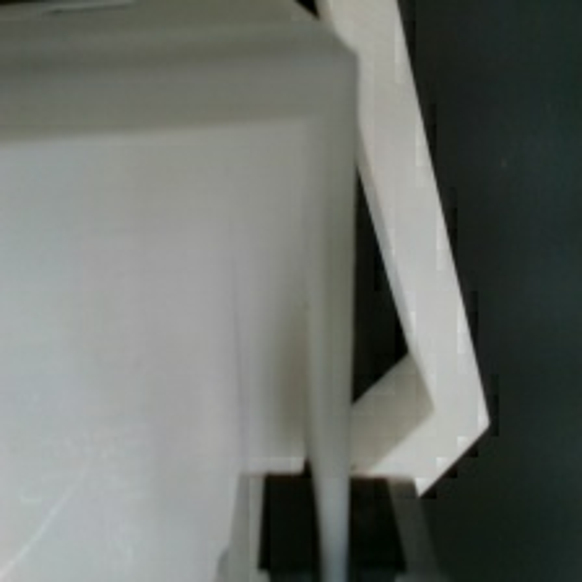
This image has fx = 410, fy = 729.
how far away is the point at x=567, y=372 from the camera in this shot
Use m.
Roughly 0.216 meters.
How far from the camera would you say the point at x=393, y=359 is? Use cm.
It's about 19.8 centimeters away.
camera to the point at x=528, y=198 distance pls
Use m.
The point at x=528, y=198 sits about 0.191 meters away.
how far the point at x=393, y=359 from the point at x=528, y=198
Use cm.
That's roughly 7.5 centimeters.
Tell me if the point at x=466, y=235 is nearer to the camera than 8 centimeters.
No.
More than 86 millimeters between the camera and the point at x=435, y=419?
Yes.
